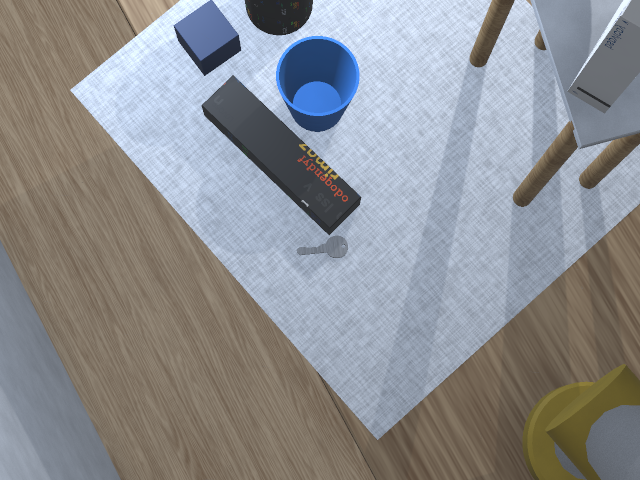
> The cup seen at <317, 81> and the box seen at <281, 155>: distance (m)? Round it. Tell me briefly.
Looks like 0.1 m.
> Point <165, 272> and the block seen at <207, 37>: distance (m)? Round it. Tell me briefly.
Looks like 0.8 m.
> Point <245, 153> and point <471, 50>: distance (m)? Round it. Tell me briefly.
Looks like 0.3 m.
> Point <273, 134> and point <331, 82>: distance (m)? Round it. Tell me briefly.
Looks like 0.1 m.
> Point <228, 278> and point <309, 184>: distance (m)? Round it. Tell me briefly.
Looks like 0.8 m.
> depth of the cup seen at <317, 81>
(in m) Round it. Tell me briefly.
1.2 m, roughly.
